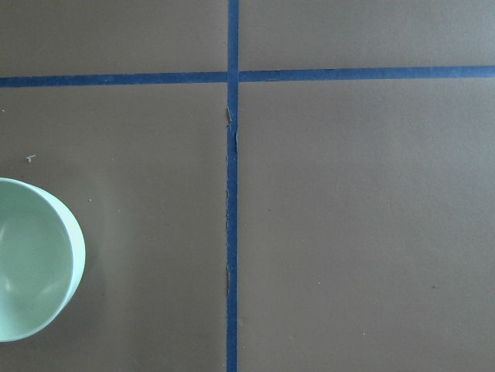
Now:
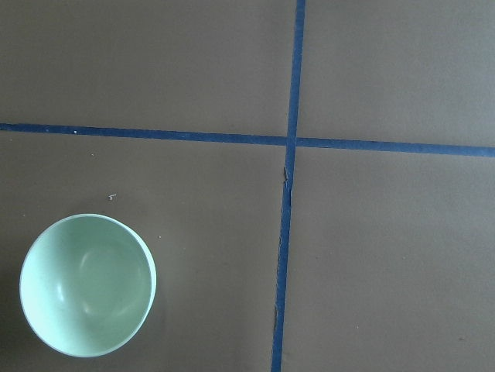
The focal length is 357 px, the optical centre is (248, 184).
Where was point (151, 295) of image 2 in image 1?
[77, 266]
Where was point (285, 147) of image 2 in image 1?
[225, 84]
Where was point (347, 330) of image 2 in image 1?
[308, 287]
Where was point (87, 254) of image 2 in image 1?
[8, 226]
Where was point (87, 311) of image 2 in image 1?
[10, 289]
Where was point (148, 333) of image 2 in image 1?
[87, 308]
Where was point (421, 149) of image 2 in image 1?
[383, 74]
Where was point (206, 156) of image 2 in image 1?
[134, 101]
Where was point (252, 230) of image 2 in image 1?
[195, 184]
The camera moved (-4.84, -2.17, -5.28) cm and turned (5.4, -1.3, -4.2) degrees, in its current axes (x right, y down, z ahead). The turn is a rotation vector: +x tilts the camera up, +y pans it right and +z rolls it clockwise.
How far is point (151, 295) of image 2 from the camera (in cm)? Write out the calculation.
Same point in image 1: (77, 266)
Lens distortion: small
Without the rotation = (77, 266) rotated by (-5.4, 1.3, 4.2) degrees = (76, 288)
Disparity in x = 76 - 151 = -75 px
Pixels from centre = 76 - 248 = -172 px
Depth = (focal length * move right - pixels from centre * move ahead) / disparity = (357 * (-4.84) - (-172) * (-5.28)) / (-75) = (-1727.88 - 908.16) / (-75) = -2636.04 / (-75) = 35.1 cm
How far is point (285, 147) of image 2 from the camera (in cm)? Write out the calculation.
Same point in image 1: (225, 84)
Lens distortion: small
Without the rotation = (225, 84) rotated by (-5.4, 1.3, 4.2) degrees = (240, 118)
Disparity in x = 240 - 285 = -45 px
Pixels from centre = 240 - 248 = -8 px
Depth = (focal length * move right - pixels from centre * move ahead) / disparity = (357 * (-4.84) - (-8) * (-5.28)) / (-45) = (-1727.88 - 42.24) / (-45) = -1770.12 / (-45) = 39.3 cm
